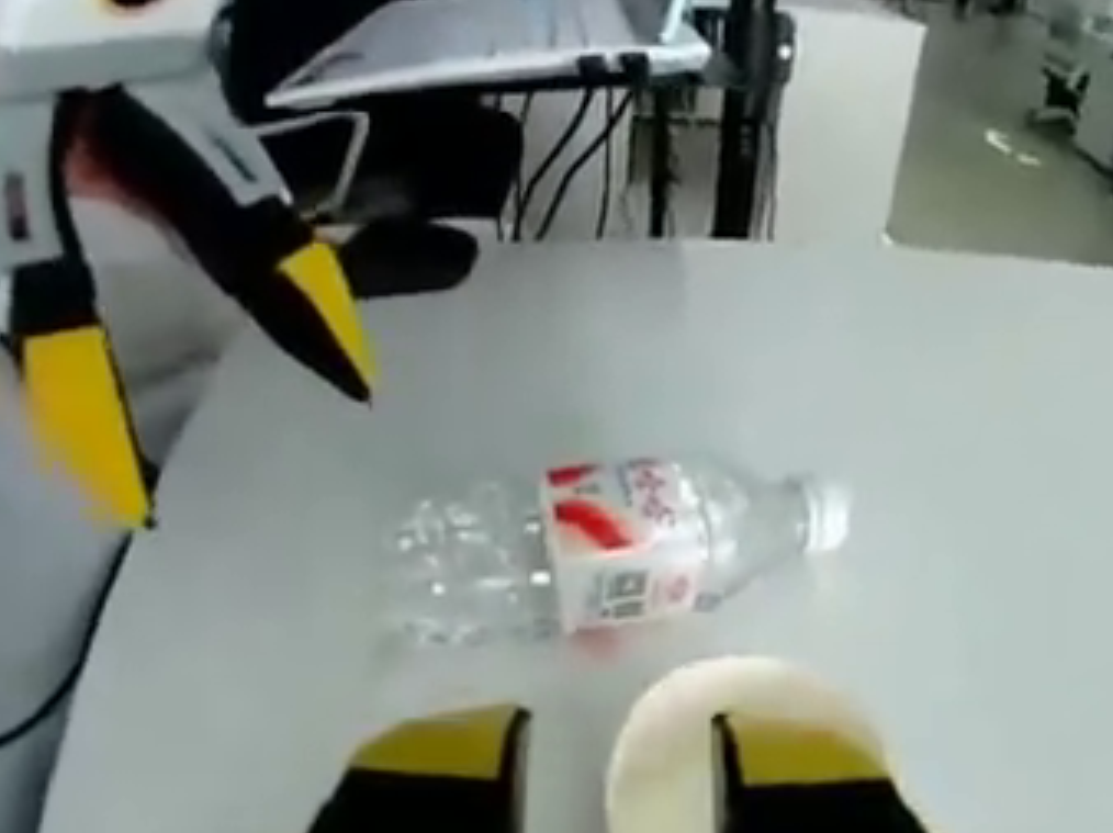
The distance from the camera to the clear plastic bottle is 223 mm.
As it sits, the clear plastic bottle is 56 mm tall.
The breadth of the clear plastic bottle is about 57 mm.
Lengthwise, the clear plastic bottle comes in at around 176 mm.
